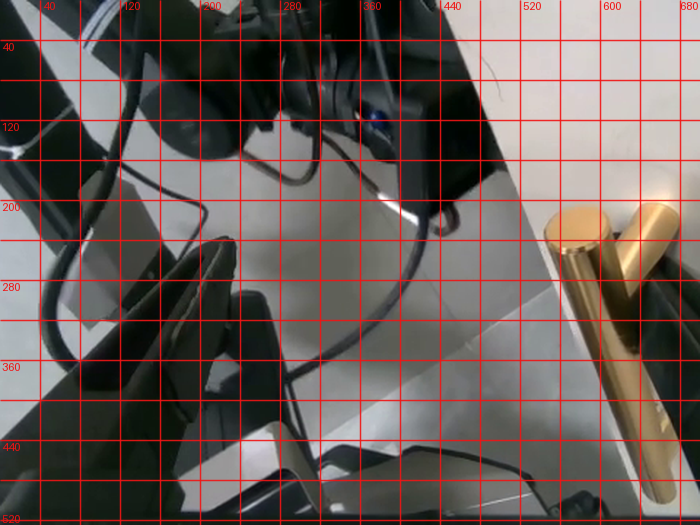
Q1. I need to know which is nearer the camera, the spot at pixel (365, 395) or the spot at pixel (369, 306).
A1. The spot at pixel (369, 306)

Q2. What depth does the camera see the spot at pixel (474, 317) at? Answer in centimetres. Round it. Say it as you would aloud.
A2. Eighty centimetres

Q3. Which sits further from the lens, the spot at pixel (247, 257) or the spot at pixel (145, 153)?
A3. The spot at pixel (247, 257)

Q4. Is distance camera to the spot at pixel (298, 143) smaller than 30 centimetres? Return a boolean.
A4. False

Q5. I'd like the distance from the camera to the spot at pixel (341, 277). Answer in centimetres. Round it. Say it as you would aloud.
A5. Seventy-one centimetres

